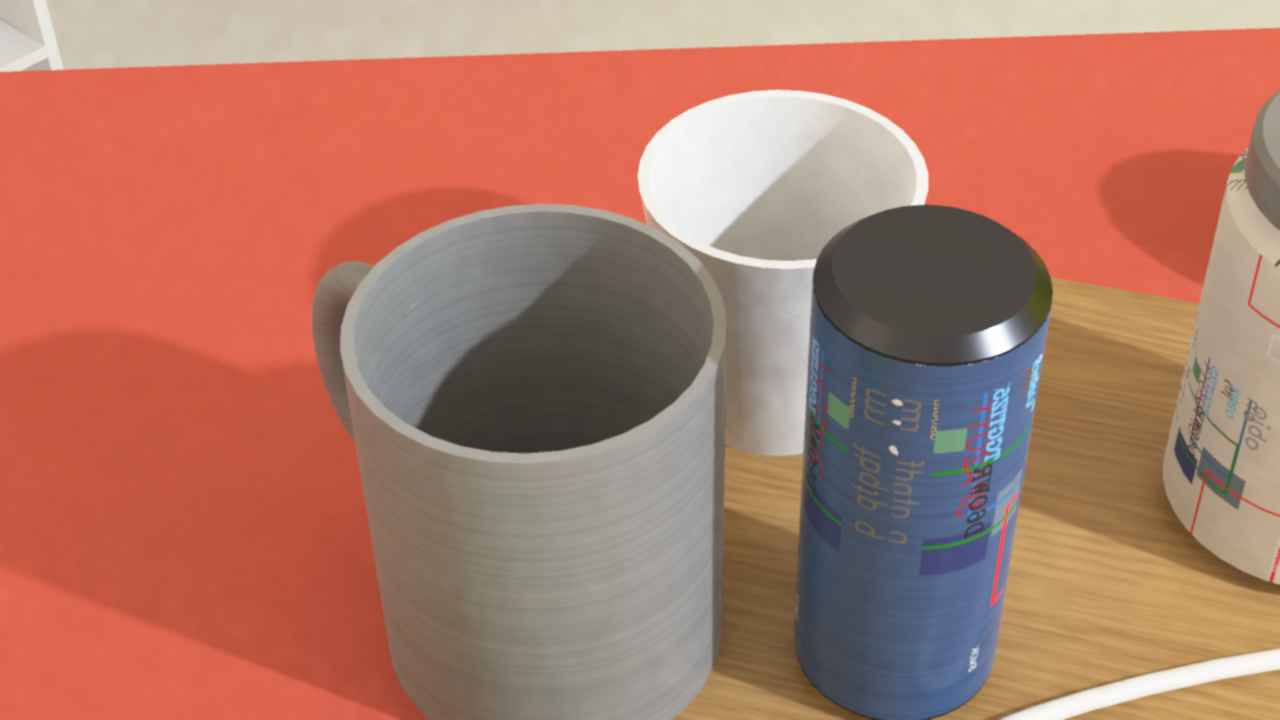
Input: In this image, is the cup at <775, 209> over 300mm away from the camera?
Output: Yes.
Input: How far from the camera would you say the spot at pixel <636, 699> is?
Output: 502mm.
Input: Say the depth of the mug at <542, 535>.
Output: The camera is 451mm from the mug at <542, 535>.
